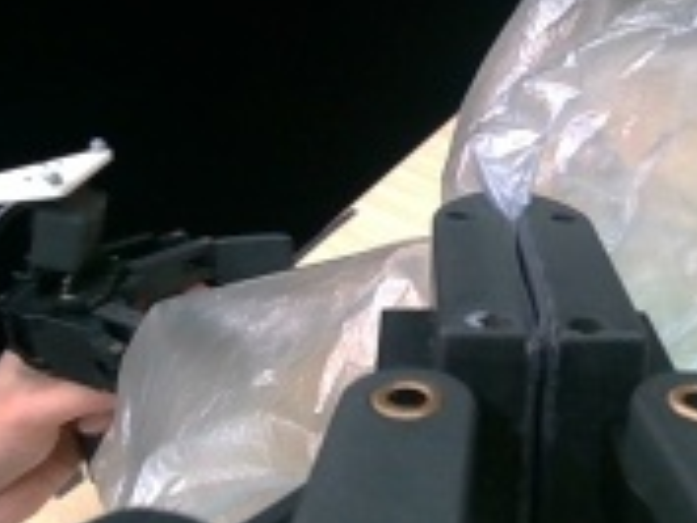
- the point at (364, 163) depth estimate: 1.398 m
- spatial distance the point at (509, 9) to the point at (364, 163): 0.383 m
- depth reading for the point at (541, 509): 0.082 m
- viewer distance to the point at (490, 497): 0.082 m
